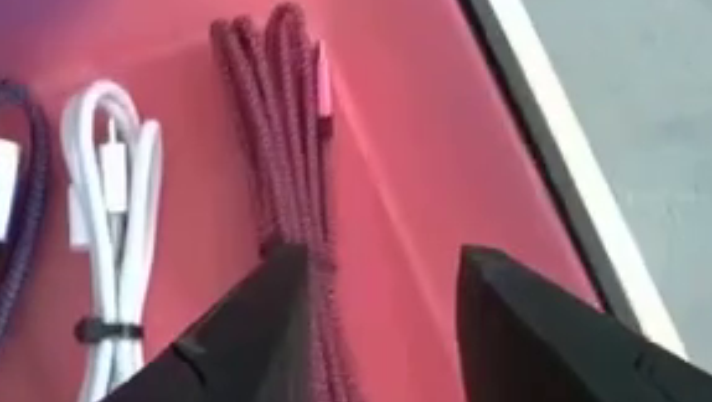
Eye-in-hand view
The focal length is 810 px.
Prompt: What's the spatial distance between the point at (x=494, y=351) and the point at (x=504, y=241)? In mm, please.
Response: About 104 millimeters.

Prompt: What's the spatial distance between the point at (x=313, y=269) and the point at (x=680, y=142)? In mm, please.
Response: About 1228 millimeters.

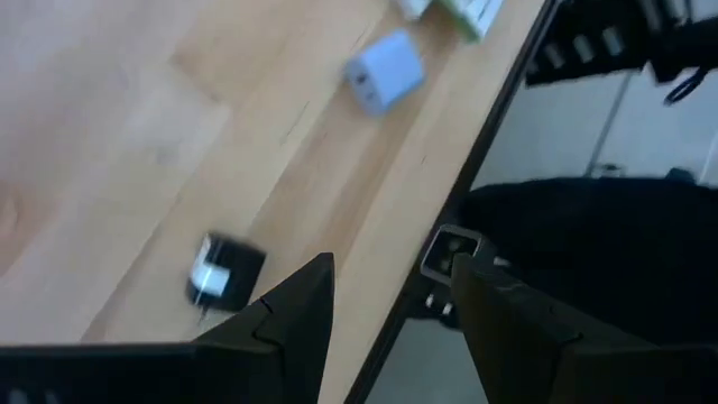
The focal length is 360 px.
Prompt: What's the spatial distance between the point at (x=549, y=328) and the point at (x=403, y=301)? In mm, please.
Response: About 240 millimeters.

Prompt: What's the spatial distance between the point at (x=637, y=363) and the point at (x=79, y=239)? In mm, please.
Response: About 219 millimeters.

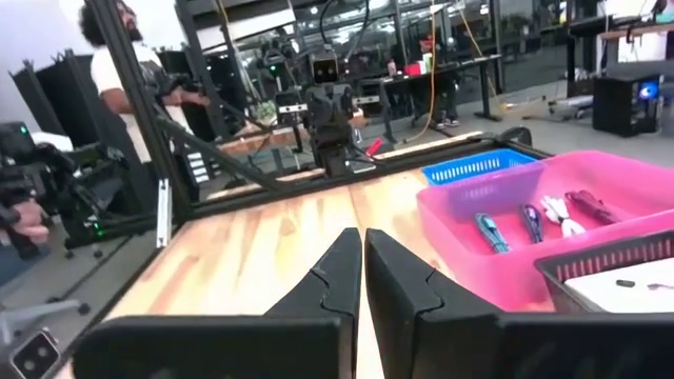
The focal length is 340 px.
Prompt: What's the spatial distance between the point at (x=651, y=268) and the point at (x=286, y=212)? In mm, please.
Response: About 541 millimeters.

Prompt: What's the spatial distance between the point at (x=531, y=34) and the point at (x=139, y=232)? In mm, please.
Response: About 5248 millimeters.

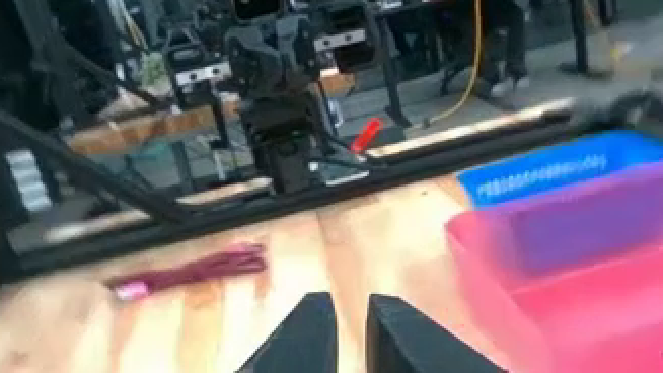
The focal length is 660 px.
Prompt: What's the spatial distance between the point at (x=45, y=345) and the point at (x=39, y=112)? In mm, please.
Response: About 1775 millimeters.

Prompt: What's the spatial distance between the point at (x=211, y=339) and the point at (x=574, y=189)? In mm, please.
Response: About 296 millimeters.

